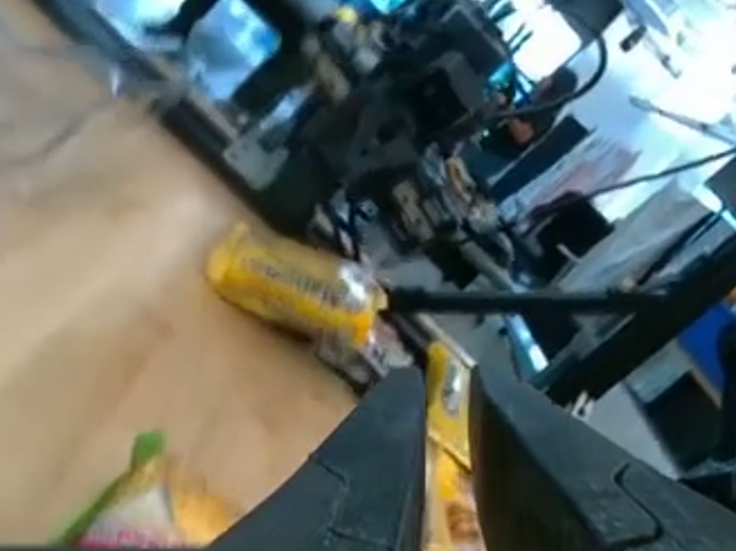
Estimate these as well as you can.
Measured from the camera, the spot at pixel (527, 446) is 75 millimetres away.
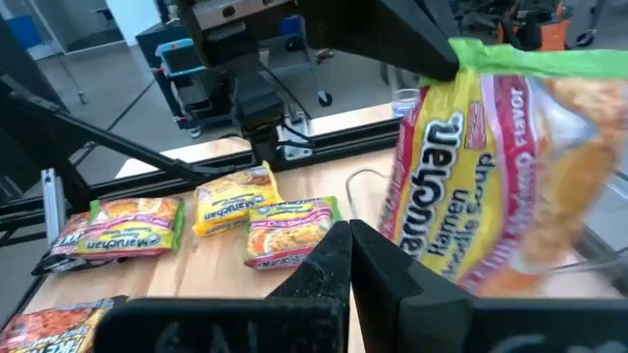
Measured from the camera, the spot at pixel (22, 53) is 2394 millimetres away.
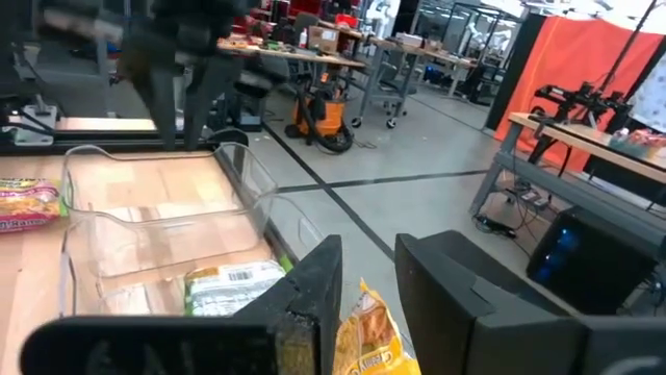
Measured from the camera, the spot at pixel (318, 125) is 3077 millimetres away.
